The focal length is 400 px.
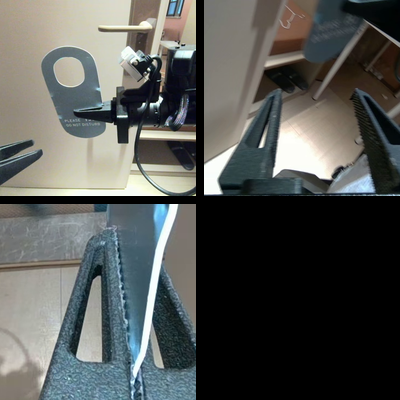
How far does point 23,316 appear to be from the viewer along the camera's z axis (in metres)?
1.183

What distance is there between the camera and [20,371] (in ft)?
3.566

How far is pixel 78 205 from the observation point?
1.460 meters

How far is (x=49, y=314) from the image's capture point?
1182 millimetres

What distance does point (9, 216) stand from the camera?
143.5 cm

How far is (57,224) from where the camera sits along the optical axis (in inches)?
54.56

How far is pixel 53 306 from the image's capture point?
3.932 ft

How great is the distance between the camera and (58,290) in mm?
1227
